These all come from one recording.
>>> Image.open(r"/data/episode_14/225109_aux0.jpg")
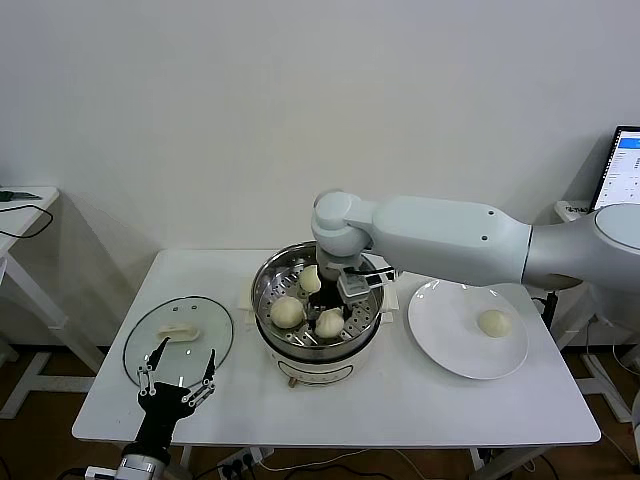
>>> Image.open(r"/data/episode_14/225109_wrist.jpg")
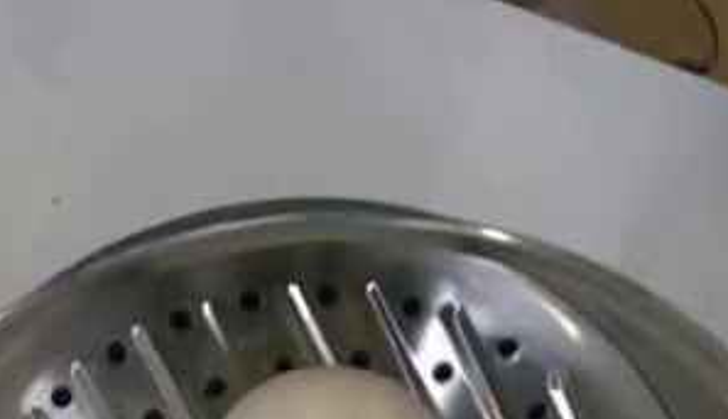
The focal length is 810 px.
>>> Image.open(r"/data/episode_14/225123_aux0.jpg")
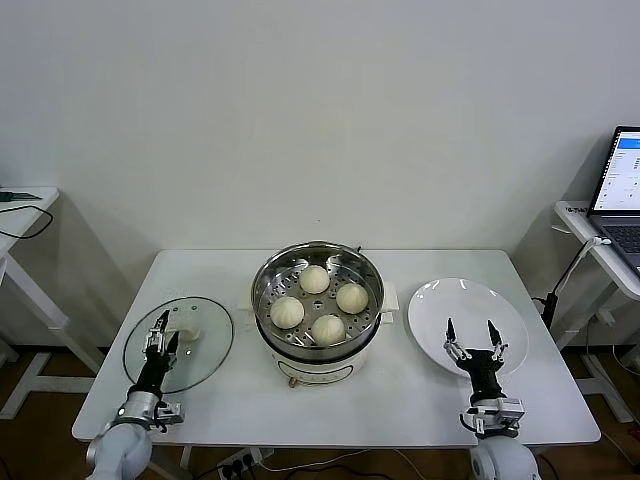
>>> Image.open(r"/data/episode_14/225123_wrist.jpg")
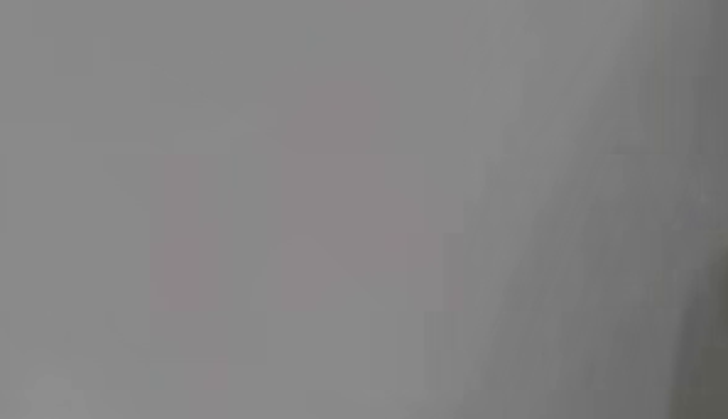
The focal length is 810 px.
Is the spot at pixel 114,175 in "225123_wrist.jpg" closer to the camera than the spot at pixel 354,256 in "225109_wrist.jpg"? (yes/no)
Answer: No
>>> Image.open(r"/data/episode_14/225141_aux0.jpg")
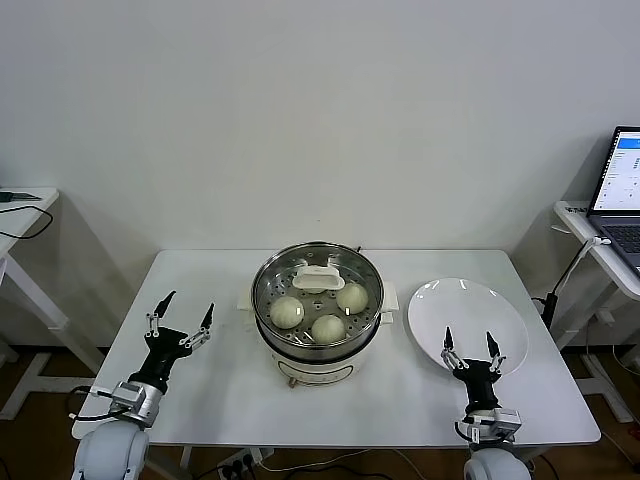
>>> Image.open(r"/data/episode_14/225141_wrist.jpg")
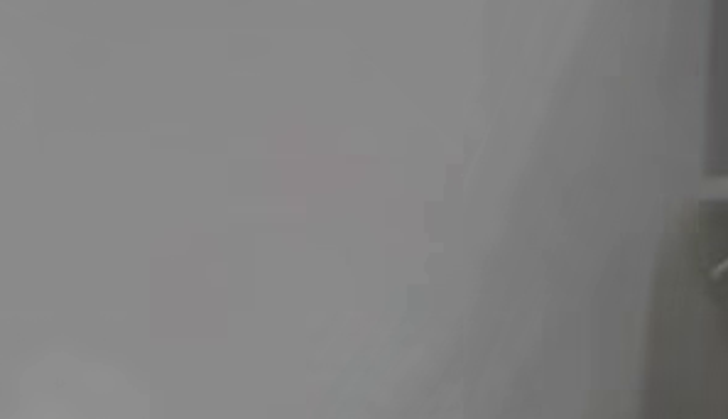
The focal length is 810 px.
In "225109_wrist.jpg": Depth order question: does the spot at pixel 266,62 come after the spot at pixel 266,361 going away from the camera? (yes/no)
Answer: Yes
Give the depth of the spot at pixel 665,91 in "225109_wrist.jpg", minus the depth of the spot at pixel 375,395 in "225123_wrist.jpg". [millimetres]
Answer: -188 millimeters
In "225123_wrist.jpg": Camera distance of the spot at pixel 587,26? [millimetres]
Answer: 671 millimeters
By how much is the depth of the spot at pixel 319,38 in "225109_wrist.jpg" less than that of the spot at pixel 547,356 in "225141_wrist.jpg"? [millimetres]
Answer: 277 millimeters
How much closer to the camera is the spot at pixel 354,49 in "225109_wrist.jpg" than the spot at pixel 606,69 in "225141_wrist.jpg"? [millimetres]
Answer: 292 millimeters
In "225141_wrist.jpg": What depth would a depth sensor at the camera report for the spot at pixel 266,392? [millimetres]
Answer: 623 millimeters
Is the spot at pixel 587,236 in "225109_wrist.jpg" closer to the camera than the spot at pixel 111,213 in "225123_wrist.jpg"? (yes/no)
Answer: Yes
